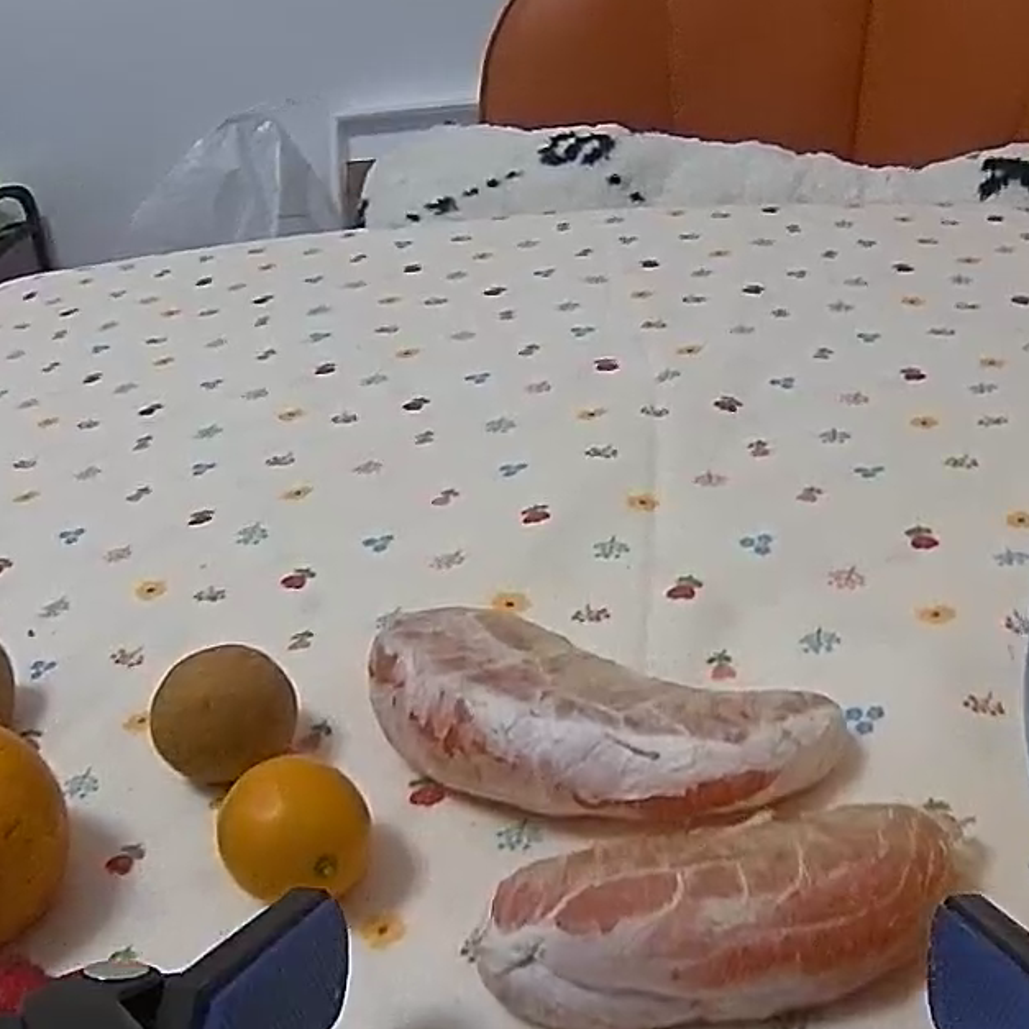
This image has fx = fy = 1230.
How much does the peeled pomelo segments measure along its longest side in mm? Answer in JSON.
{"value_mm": 70}

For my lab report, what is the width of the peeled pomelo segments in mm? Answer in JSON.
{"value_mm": 28}

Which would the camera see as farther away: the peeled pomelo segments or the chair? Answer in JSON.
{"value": "chair"}

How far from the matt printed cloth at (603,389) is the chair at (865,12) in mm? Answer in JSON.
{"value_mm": 542}

